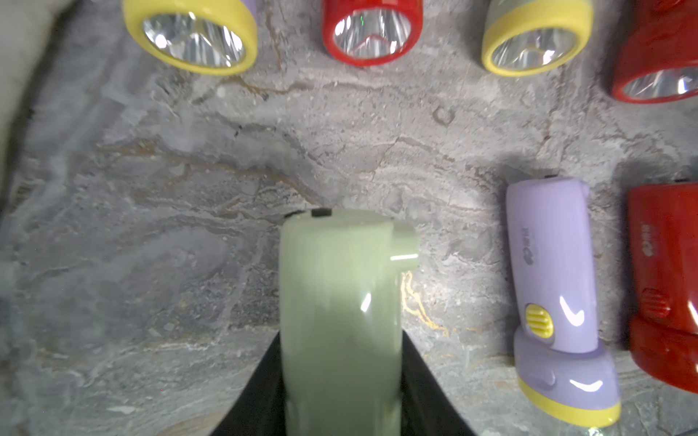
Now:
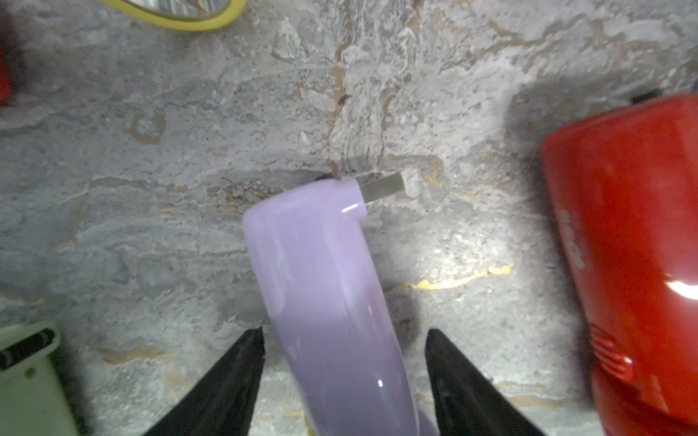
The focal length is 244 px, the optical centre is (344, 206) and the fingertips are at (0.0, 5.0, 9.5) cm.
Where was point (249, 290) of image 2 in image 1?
[471, 236]
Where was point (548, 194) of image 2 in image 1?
[629, 218]
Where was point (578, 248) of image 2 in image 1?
[651, 244]
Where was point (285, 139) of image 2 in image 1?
[514, 149]
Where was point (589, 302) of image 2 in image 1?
[649, 275]
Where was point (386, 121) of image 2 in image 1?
[563, 156]
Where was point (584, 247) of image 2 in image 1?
[655, 243]
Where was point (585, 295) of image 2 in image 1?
[647, 271]
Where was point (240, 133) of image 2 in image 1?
[492, 137]
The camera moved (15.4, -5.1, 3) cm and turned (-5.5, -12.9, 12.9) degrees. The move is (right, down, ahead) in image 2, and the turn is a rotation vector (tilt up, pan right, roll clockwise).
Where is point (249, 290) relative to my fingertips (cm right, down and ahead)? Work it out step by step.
Match in image 1: (471, 236)
Lens distortion: small
Without the rotation = (471, 236) rotated by (5.5, 12.9, -12.9) degrees = (552, 175)
Shift in x = 552 − 249 = 303 px
Pixels from centre = 552 − 344 = 208 px
Depth = (focal length × move right − pixels from centre × move ahead) ÷ shift = (244 × 15.4 − 208 × 3) ÷ 303 = (3757.6 − 624) ÷ 303 = 3133.6 ÷ 303 = 10.3 cm
Right of the camera ≈ -4.0 cm
Down from the camera ≈ 3.4 cm
Offset = (right, down, depth) − fingertips = (-4.0, 3.4, 10.3) − (0.0, 5.0, 9.5) = (-4.0, -1.6, 0.8) cm
Is that point where the fingertips would close? no
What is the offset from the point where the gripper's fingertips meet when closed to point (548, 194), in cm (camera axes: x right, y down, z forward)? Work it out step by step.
Match in image 1: (629, 218)
Lens distortion: small
Without the rotation = (629, 218) rotated by (5.5, 12.9, -12.9) degrees = (806, 96)
Shift in x = 806 − 548 = 258 px
Pixels from centre = 806 − 344 = 462 px
Depth = (focal length × move right − pixels from centre × move ahead) ÷ shift = (244 × 15.4 − 462 × 3) ÷ 258 = (3757.6 − 1386) ÷ 258 = 2371.6 ÷ 258 = 9.2 cm
Right of the camera = (x − centre x) × depth ÷ focal length = (548 − 344) × 9.2 ÷ 244 = 7.7 cm
Down from the camera = (y − centre y) × depth ÷ focal length = (194 − 206) × 9.2 ÷ 244 = -0.5 cm
Offset = (right, down, depth) − fingertips = (7.7, -0.5, 9.2) − (0.0, 5.0, 9.5) = (7.7, -5.5, -0.3) cm
Is that point where the fingertips would close? no
